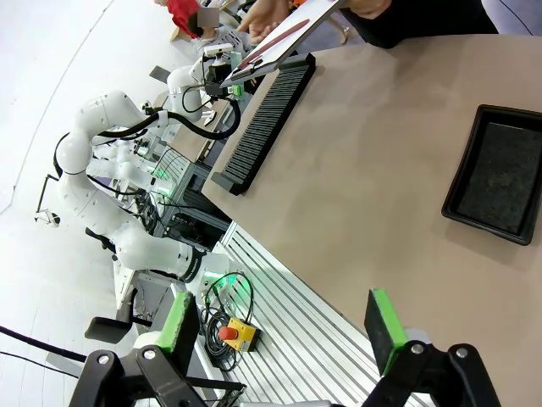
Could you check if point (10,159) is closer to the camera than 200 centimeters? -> No
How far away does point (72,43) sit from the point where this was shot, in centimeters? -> Around 342.7 centimeters
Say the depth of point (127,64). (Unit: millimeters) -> Around 3931 millimeters
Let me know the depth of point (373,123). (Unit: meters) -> Around 0.582 meters
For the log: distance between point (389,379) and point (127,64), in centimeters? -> Around 499.6 centimeters
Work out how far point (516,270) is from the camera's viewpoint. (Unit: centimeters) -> Around 28.2 centimeters
